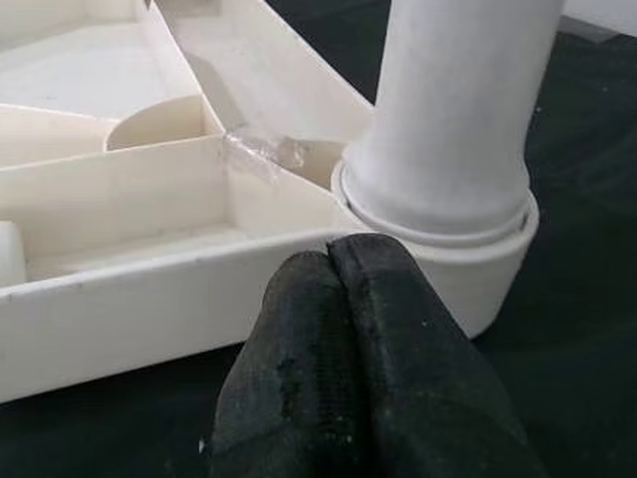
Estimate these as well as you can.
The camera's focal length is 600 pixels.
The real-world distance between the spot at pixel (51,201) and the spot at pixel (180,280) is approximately 6.5 cm.
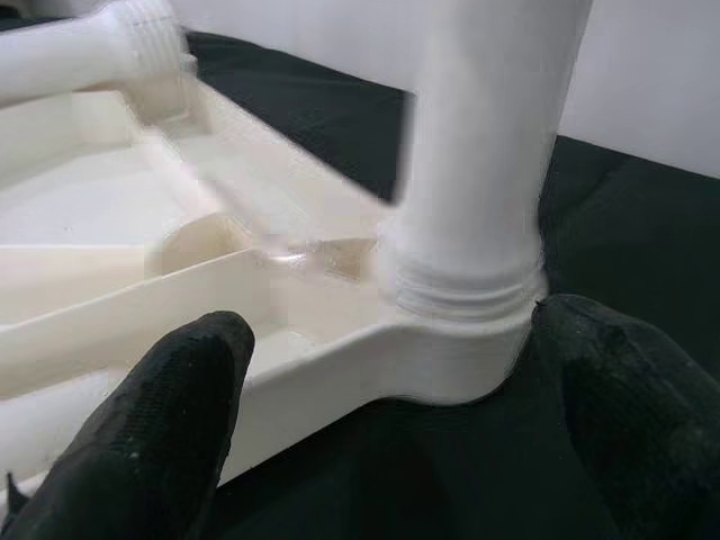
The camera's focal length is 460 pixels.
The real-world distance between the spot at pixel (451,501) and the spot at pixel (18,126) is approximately 30.9 cm.
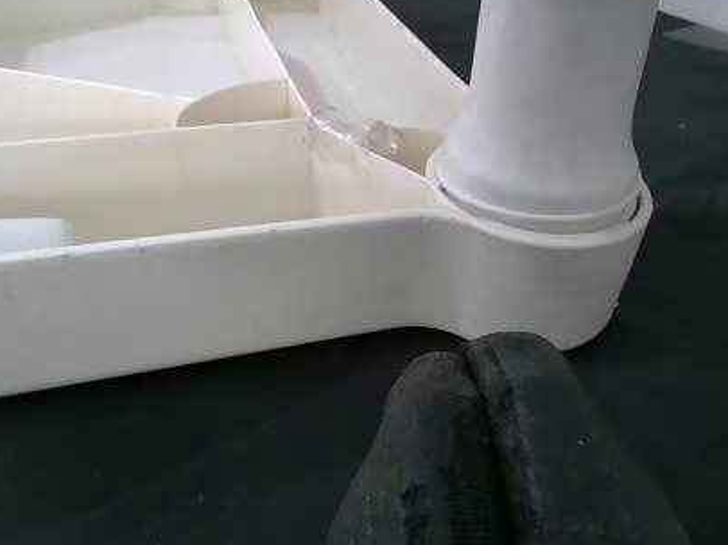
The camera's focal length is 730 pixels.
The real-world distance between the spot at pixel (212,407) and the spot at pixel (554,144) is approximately 10.3 cm.
